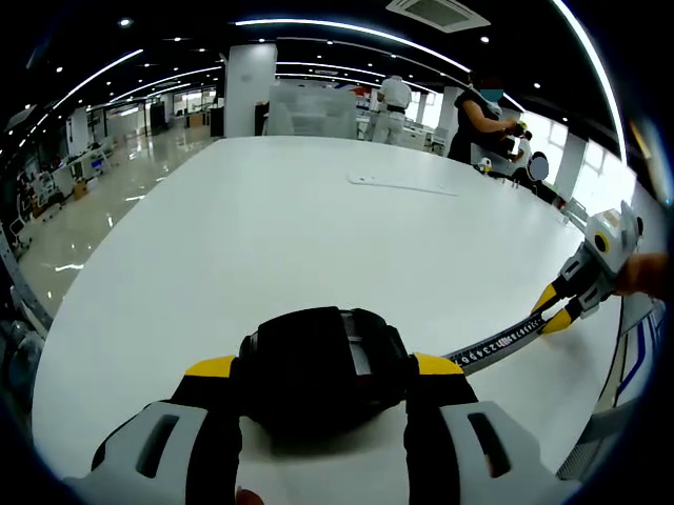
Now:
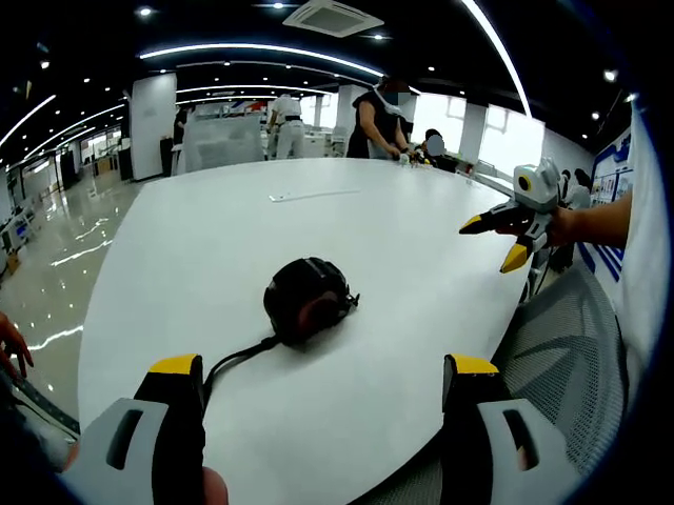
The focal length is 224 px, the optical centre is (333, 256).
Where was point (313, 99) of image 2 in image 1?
[417, 95]
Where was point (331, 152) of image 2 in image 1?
[429, 151]
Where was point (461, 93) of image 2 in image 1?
[564, 119]
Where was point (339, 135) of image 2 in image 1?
[440, 136]
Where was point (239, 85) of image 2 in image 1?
[343, 67]
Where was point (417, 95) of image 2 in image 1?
[521, 112]
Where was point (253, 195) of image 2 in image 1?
[327, 170]
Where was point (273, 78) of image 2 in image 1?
[377, 65]
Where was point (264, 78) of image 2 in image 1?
[369, 64]
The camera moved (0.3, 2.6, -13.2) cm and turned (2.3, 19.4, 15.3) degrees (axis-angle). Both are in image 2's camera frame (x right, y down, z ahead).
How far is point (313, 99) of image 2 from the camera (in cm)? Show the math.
In image 1: (417, 95)
Lens distortion: too large to triangulate
Depth by eye ~ 551.1 cm
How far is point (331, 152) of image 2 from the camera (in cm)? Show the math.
In image 1: (429, 151)
Lens distortion: too large to triangulate
Depth by eye ~ 459.8 cm
